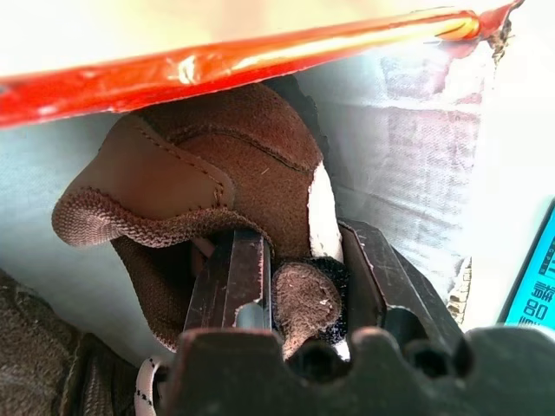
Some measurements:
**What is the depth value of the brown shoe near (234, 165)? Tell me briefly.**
8 centimeters from the camera.

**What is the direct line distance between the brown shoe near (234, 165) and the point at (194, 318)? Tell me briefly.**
Somewhere around 4 centimeters.

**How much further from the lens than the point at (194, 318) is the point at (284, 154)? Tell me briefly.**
Around 2 centimeters, I think.

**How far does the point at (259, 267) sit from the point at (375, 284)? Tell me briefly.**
2 centimeters or so.

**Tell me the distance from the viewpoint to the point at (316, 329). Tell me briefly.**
Approximately 9 centimeters.

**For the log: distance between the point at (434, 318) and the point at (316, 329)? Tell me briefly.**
Just about 3 centimeters.

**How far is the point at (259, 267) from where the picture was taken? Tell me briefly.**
Roughly 7 centimeters from the viewpoint.

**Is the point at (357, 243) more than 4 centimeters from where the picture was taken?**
Yep.

